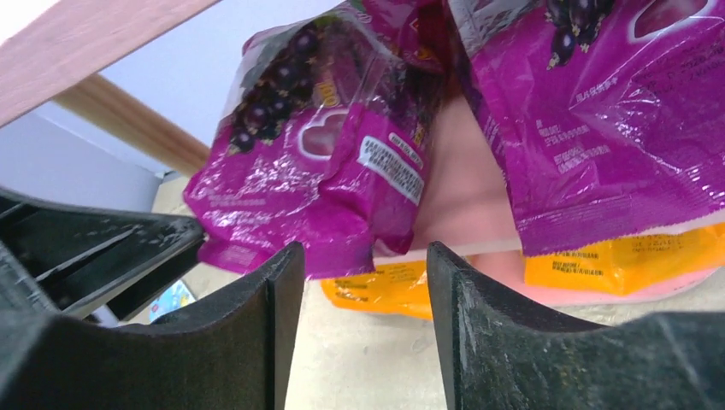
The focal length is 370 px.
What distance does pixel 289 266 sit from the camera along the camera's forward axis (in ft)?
0.388

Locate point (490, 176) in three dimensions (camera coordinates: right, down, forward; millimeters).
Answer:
(64, -18, 195)

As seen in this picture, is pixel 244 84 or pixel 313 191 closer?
pixel 313 191

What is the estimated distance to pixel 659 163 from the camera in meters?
0.136

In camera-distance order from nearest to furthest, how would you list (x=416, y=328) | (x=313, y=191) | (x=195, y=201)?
(x=313, y=191)
(x=195, y=201)
(x=416, y=328)

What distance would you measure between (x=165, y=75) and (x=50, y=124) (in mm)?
271

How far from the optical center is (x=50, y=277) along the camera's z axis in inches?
7.31

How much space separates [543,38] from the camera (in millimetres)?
137

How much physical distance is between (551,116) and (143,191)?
804 mm

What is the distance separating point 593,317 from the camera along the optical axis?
0.312 meters

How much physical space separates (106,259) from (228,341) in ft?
0.583

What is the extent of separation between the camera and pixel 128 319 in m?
0.248

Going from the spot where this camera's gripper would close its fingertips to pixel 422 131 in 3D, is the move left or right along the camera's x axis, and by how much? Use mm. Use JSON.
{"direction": "right", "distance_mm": 29}

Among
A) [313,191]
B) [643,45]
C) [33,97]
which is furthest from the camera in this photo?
[313,191]

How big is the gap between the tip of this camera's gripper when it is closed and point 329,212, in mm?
36

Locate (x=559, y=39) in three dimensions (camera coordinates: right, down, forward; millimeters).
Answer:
(72, -65, 139)

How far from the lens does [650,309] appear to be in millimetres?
296

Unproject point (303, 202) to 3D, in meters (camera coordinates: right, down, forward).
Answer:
(-0.033, -0.005, 0.184)

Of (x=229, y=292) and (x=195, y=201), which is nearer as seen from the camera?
(x=229, y=292)

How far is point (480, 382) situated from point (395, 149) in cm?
11.6

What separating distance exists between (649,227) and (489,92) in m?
0.082

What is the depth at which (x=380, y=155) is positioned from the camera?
6.67 inches

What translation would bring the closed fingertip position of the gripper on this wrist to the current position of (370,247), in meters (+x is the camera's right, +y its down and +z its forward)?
(0.002, 0.001, 0.021)

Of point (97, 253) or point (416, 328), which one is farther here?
point (416, 328)

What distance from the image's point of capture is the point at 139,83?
55.0cm

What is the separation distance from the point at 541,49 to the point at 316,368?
0.384 meters

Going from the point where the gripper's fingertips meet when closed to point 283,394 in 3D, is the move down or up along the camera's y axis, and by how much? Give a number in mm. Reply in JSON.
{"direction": "down", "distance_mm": 41}
